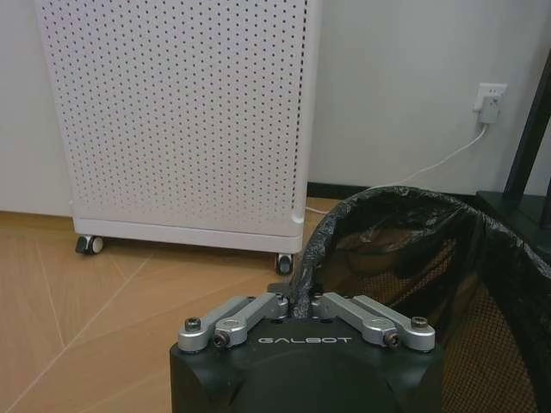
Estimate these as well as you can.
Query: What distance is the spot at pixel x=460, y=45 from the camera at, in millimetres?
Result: The depth is 1041 mm.
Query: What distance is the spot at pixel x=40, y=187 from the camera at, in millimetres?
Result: The depth is 835 mm.
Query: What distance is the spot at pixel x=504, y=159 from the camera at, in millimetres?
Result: The depth is 1158 mm.
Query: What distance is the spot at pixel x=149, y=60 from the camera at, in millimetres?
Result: The depth is 649 mm.
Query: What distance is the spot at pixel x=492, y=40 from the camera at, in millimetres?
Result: The depth is 1025 mm.
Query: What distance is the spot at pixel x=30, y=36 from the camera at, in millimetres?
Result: The depth is 698 mm.
